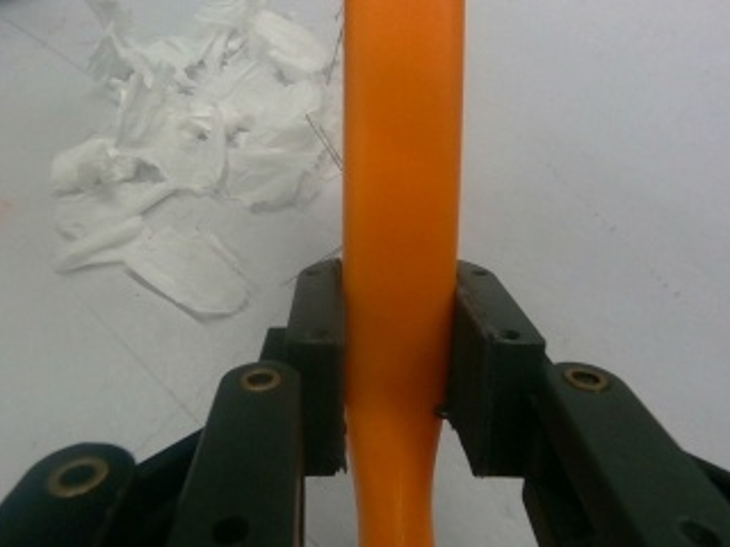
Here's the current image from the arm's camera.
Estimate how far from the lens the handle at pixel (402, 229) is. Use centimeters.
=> 8.9 cm
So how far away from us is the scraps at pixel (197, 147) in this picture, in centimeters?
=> 24.9 cm
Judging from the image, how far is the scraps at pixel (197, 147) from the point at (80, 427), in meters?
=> 0.142 m
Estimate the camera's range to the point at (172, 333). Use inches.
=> 7.5 in
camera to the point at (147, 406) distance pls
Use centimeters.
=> 17.6 cm
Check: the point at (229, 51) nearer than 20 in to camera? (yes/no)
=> yes
